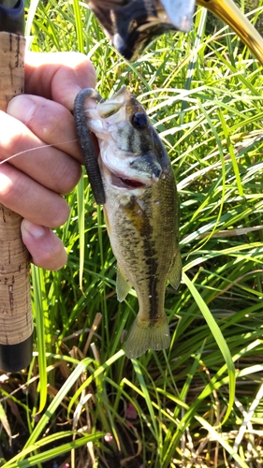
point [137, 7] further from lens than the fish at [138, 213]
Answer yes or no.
No.
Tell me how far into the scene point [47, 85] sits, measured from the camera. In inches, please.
That's 10.9 in.
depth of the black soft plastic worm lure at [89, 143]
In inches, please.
About 10.0 in.
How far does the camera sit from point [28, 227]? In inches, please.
It's about 10.4 in away.
